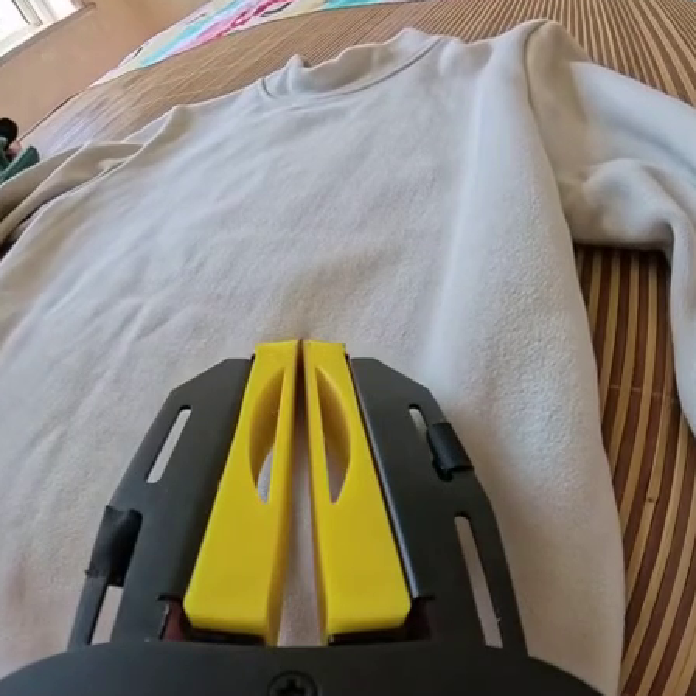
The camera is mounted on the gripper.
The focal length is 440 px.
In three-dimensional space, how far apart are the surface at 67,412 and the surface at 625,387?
28.7 centimetres

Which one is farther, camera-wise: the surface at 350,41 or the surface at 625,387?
the surface at 350,41

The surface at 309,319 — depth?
21.6 centimetres

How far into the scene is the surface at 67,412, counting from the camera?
22.3 centimetres

